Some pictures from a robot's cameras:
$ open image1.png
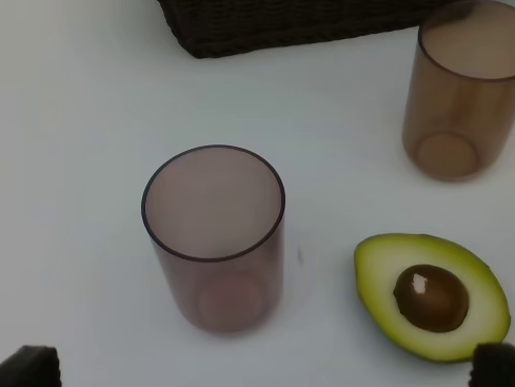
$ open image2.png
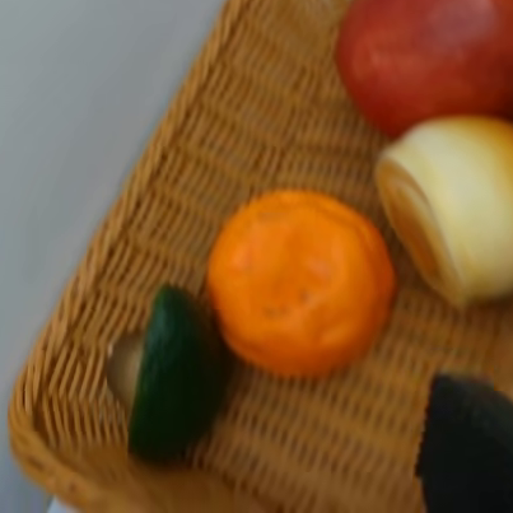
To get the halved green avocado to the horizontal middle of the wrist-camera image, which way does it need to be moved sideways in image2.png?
right
